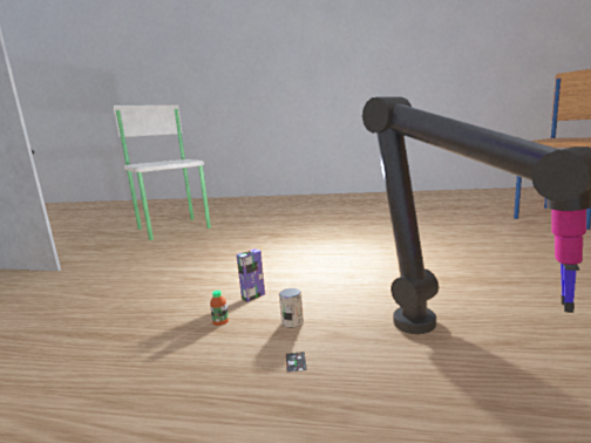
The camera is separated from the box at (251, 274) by 140.4 centimetres.
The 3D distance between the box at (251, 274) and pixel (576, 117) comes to 220.2 centimetres.
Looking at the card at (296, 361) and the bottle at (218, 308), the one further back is the bottle.
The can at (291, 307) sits 117.6 centimetres from the camera.
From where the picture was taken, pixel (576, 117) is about 221.7 centimetres away.
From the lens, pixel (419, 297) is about 106.0 centimetres away.
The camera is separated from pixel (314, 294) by 142.5 centimetres.
